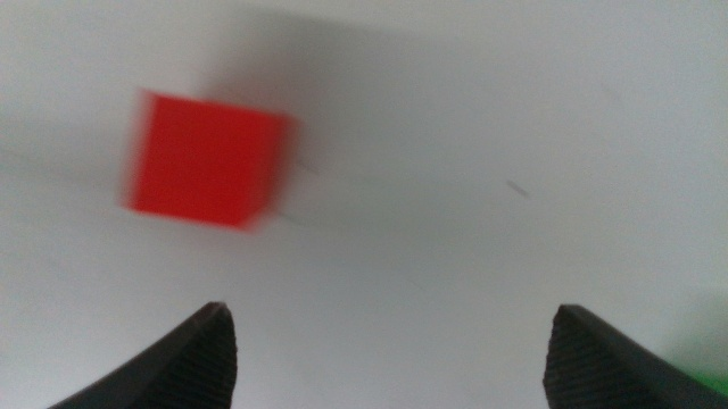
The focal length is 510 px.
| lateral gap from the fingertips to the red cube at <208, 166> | 6 cm to the left |
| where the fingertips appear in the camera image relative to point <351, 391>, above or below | above |
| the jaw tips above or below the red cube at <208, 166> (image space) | below |
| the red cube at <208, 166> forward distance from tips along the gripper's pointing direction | 8 cm |
